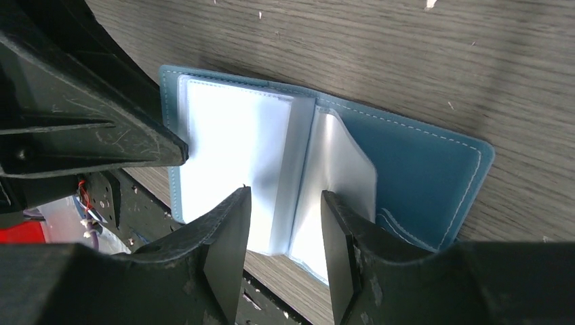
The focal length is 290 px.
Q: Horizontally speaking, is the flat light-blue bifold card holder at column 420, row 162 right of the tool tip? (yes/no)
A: Yes.
